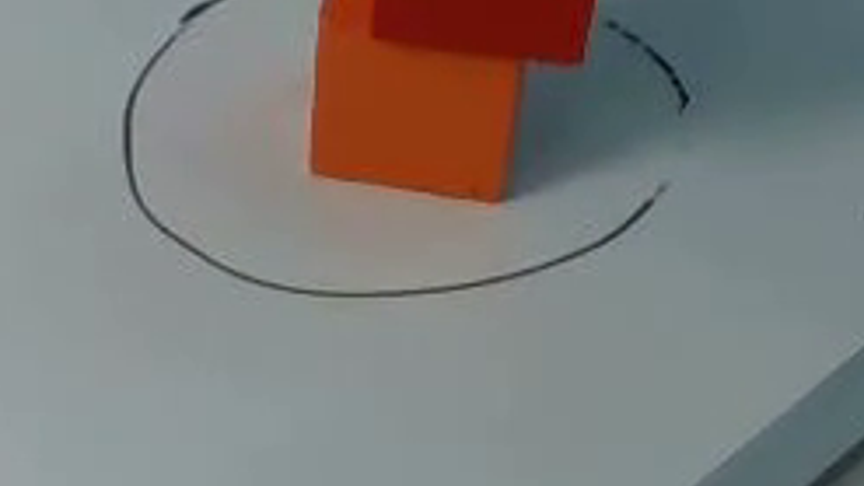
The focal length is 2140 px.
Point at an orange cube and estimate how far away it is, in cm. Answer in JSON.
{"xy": [414, 120], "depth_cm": 52.1}
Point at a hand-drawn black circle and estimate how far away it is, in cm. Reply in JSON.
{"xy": [127, 124], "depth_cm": 55.0}
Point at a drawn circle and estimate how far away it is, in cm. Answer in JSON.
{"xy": [222, 183], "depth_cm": 53.6}
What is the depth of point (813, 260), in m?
0.530
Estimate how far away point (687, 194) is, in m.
0.542
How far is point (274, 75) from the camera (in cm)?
56.3
